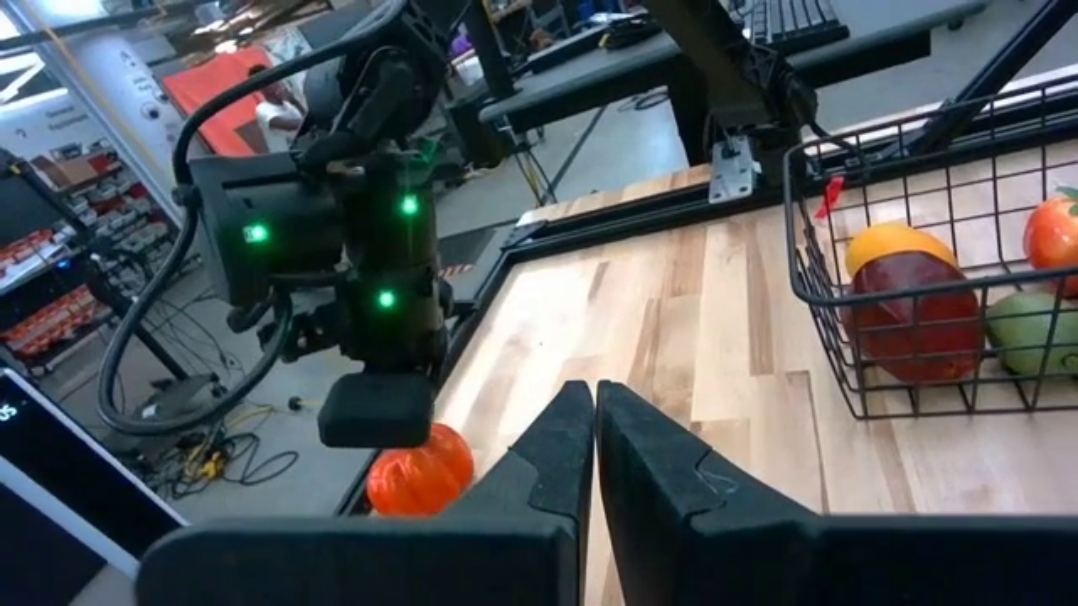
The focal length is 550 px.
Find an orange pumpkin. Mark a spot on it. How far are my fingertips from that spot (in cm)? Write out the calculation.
Where the fingertips would meet: at (594, 403), depth ≈ 11.0 cm
Orange pumpkin: at (421, 477), depth ≈ 38.3 cm
Ahead = object depth − fingertip depth = 38.3 − 11.0 = 27.3 cm
Right of the fingertips ≈ -9.6 cm
Down from the fingertips ≈ 10.0 cm
Total distance = √(ahead² + right² + down²) = √(27.3² + (-9.6)² + 10.0²) = 30.6 cm
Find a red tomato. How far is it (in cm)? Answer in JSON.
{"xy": [1050, 243], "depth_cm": 35.6}
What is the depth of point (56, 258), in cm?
232.5
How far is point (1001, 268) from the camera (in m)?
0.417
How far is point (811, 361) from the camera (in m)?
0.418
